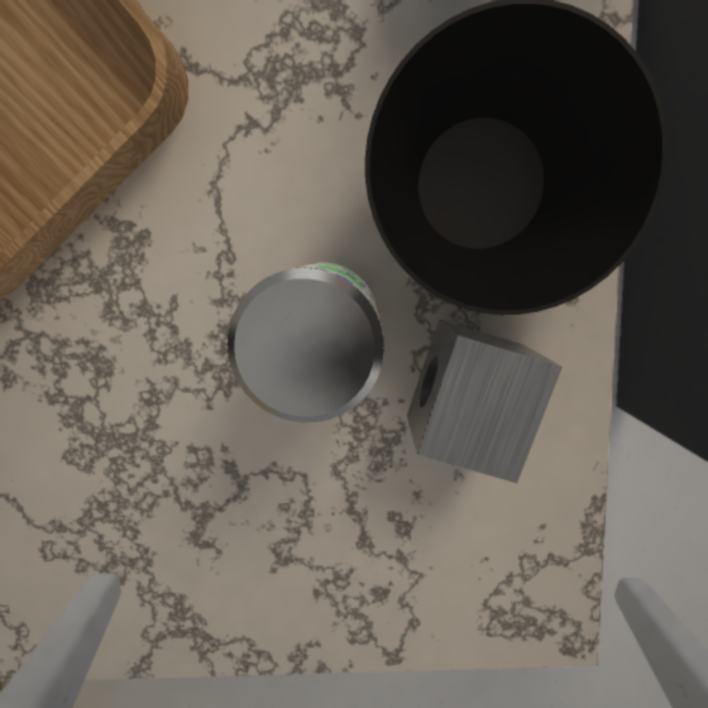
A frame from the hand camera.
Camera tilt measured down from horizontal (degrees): 79°
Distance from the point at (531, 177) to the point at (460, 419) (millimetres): 154 mm
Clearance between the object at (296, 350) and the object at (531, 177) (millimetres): 20 mm
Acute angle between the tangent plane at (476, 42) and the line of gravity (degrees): 21°
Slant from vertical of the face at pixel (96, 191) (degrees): 0°
